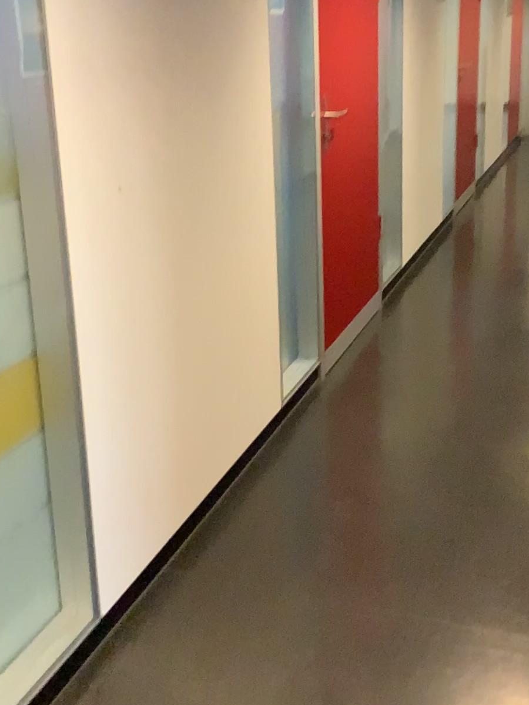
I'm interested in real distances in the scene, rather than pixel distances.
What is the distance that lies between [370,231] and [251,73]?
1.65 metres

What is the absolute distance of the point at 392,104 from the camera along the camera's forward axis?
4.52 m

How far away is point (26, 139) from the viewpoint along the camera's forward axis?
189 cm

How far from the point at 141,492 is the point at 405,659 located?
2.43 feet

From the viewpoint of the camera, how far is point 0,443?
2.00 m

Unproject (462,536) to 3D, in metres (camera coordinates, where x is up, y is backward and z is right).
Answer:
(-0.52, -2.71, 0.56)

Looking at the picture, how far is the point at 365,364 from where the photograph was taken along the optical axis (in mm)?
4040

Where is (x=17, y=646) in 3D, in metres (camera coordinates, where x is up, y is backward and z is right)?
(-0.64, -2.13, -0.54)

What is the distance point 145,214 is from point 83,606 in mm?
923

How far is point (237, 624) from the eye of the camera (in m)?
2.37

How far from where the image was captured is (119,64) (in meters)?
2.05

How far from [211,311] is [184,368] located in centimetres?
24

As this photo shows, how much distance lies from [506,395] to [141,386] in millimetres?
1808

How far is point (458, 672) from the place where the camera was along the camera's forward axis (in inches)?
85.5

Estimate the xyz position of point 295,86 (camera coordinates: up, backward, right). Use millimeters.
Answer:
(984, -3397, 114)

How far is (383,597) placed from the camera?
2449mm

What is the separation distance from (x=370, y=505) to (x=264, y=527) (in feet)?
1.10

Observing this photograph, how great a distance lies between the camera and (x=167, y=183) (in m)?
2.35
